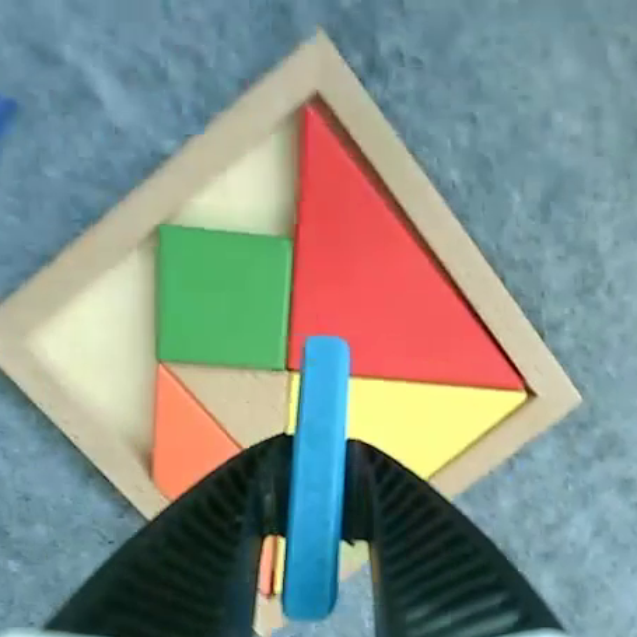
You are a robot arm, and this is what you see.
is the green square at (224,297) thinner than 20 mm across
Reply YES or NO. NO
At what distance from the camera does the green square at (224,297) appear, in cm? 16.6 cm
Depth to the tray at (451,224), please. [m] 0.170 m
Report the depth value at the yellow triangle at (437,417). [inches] 7.1 in
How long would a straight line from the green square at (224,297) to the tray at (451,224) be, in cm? 6.3 cm
